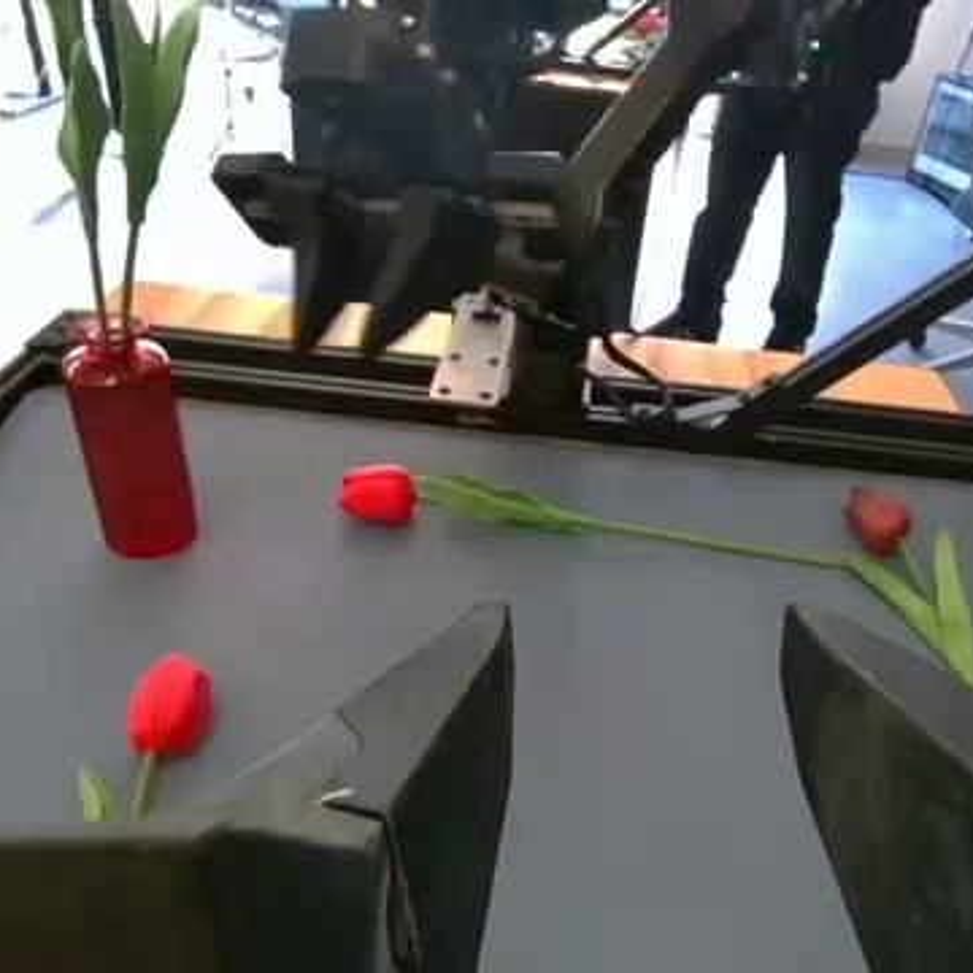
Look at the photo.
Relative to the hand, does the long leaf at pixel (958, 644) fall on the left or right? Right
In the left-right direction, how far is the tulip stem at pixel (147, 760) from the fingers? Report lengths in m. Left by 0.196m
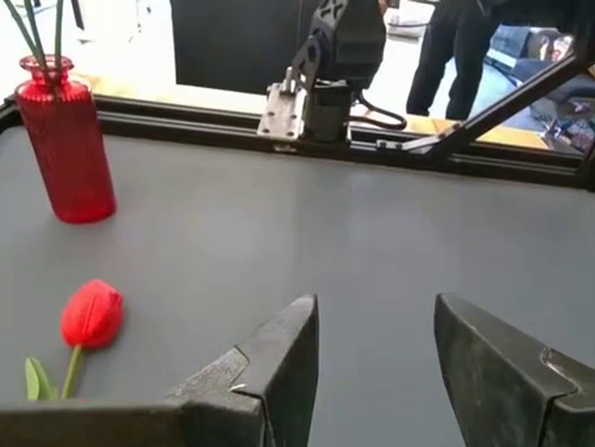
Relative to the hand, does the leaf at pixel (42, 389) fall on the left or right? Left
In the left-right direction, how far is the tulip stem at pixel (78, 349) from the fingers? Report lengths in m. Left by 0.174m
